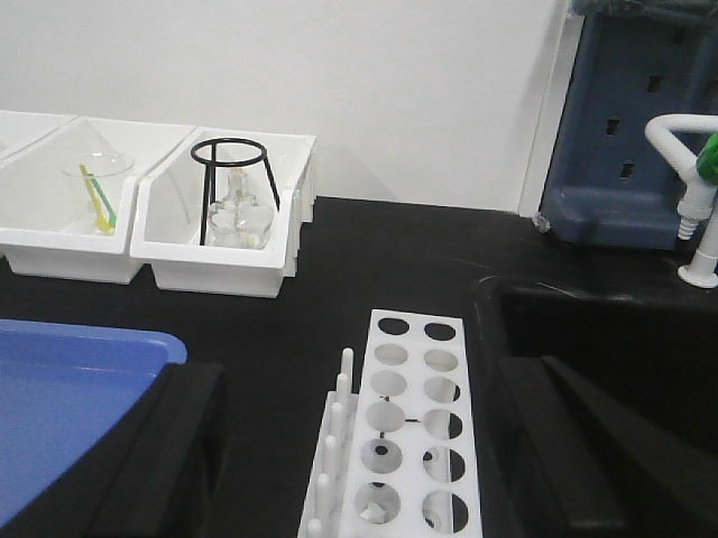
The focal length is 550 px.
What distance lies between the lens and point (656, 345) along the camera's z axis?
579 millimetres

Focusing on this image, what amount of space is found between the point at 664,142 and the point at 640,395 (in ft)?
0.773

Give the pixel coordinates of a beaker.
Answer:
(94, 179)

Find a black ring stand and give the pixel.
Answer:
(210, 185)

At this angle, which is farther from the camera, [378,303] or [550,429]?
[378,303]

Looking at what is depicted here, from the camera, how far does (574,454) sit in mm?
85

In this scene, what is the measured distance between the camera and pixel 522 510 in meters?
0.093

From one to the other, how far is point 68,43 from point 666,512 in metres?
0.861

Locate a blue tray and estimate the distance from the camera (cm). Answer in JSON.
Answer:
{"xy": [67, 380], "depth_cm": 47.4}

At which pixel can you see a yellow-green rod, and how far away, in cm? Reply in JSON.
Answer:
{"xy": [99, 201], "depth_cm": 63.6}

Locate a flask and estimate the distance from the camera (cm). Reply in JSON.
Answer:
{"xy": [238, 224], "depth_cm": 63.4}

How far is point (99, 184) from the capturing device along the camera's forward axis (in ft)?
2.004

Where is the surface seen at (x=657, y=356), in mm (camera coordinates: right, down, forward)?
(301, 104, 563)

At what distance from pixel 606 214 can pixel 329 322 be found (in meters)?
0.388

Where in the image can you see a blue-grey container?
(640, 124)

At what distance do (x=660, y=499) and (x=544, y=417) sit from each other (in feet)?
0.080

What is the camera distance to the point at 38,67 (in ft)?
2.526

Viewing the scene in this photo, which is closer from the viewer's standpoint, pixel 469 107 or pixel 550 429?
pixel 550 429

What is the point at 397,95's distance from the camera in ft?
2.441

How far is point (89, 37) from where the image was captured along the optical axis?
0.742m

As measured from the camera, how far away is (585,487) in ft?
0.258

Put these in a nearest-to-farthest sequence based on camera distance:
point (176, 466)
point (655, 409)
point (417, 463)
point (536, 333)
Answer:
point (176, 466)
point (417, 463)
point (655, 409)
point (536, 333)

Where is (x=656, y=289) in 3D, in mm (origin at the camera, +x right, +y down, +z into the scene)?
(347, 42, 651)
